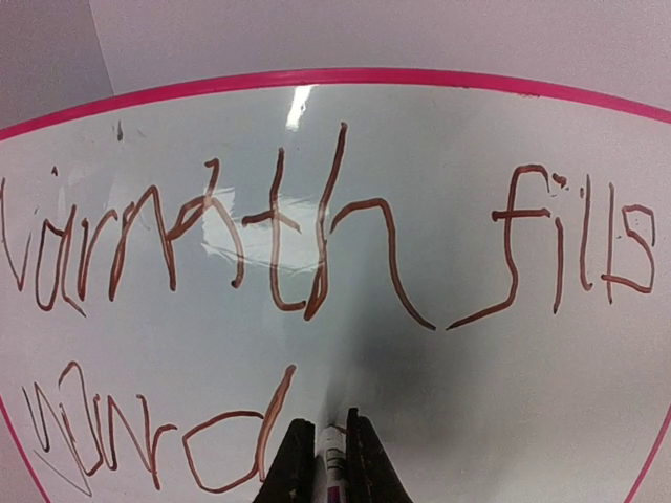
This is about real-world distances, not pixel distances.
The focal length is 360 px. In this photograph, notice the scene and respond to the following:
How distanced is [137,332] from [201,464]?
0.073 m

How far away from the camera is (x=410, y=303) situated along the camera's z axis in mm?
126

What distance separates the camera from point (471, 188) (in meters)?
0.118

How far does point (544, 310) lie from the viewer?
0.396 ft

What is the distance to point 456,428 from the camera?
131mm

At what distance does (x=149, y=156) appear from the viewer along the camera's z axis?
12.4 cm

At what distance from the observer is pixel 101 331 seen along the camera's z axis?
0.140 m

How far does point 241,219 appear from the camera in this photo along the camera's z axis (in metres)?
0.126

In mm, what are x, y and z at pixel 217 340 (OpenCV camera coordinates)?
(-43, 34, 135)

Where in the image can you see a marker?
(332, 461)

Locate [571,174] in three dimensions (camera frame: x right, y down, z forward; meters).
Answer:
(0.091, -0.029, 0.112)

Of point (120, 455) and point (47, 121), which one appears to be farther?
point (120, 455)

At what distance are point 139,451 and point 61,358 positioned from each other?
2.48 inches

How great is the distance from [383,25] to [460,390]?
375 millimetres

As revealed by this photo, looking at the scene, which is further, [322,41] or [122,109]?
[322,41]

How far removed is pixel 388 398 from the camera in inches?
5.23

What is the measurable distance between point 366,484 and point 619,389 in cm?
13.6
